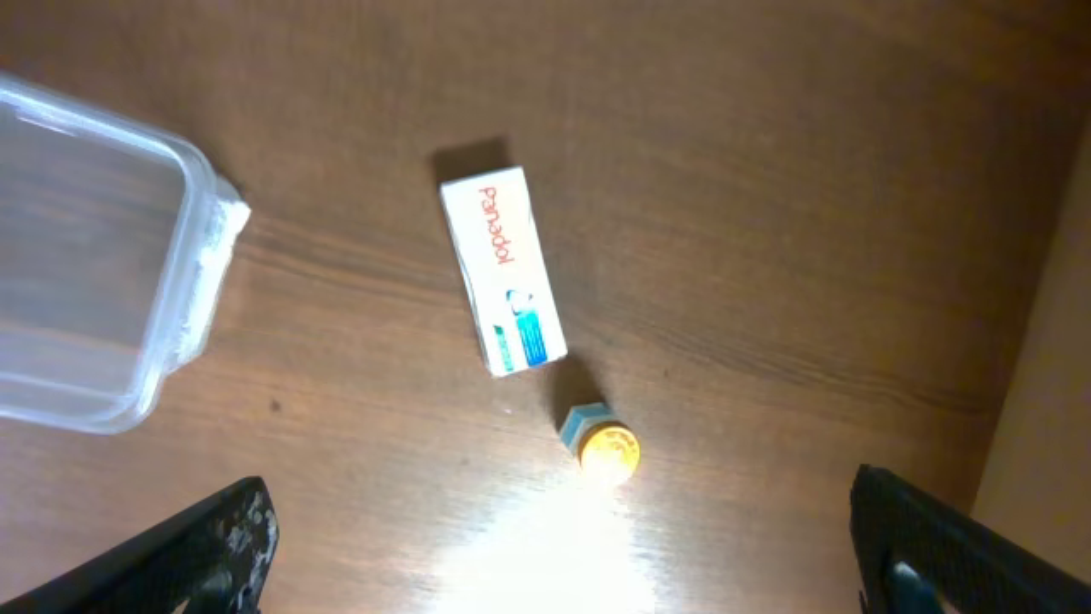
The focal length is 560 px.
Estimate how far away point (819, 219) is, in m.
0.423
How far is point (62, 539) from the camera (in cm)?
32.7
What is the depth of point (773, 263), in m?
0.417
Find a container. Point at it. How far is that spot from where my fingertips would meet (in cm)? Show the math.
Where the fingertips would meet: at (539, 508), depth: about 9.5 cm
Container: at (123, 215), depth: about 31.5 cm
Ahead = object depth - fingertip depth = 31.5 - 9.5 = 22.0 cm
Right of the fingertips: about -24.0 cm
Down from the fingertips: about -8.6 cm
Straight-line distance = sqrt(ahead^2 + right^2 + down^2) = sqrt(22.0^2 + (-24.0)^2 + (-8.6)^2) = 33.7 cm
